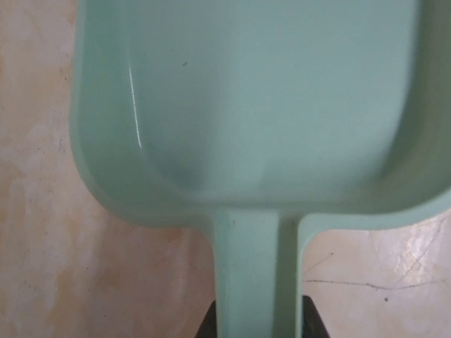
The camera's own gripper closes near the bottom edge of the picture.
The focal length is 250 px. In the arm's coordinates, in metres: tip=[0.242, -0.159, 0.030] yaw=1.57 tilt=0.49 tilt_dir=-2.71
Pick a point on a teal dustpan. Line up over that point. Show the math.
Teal dustpan: pixel (294, 94)
Going straight down, the gripper lands at: (253, 318)
Offset right in the picture ≈ 0.015 m
Offset up in the picture ≈ 0.081 m
Picture right, in the arm's axes = (cos(yaw), sin(yaw)) = (cos(1.57), sin(1.57)) = (0.001, 1.000)
Picture up, in the arm's axes = (-sin(yaw), cos(yaw)) = (-1.000, 0.001)
Move = offset right * picture right + offset up * picture up = 0.015 * (0.001, 1.000) + 0.081 * (-1.000, 0.001) = (-0.081, 0.015) m
New position = tip + move = (0.242, -0.159) + (-0.081, 0.015) = (0.161, -0.144) m
Length of the move = sqrt((-0.081)^2 + 0.015^2) = 0.082 m
Lined up already (within 0.02 m)? 0.082 >= 0.02, so no
